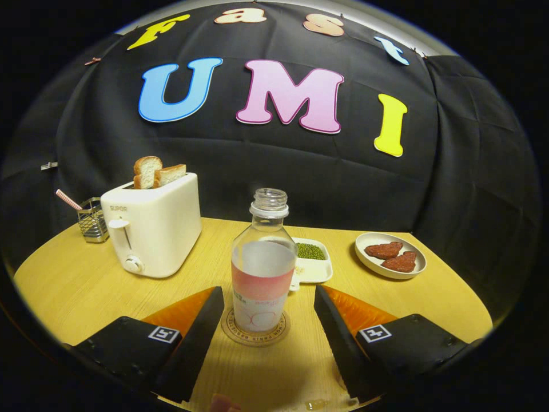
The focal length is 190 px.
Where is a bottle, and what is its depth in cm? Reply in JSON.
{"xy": [264, 249], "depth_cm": 13.3}
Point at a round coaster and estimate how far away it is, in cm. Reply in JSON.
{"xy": [249, 338], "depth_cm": 18.0}
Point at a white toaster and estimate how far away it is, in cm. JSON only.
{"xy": [152, 215], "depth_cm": 21.5}
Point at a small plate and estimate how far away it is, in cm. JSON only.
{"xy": [373, 238], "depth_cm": 46.2}
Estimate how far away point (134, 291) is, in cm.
21.6
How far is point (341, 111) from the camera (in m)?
0.524
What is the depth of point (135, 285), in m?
0.230
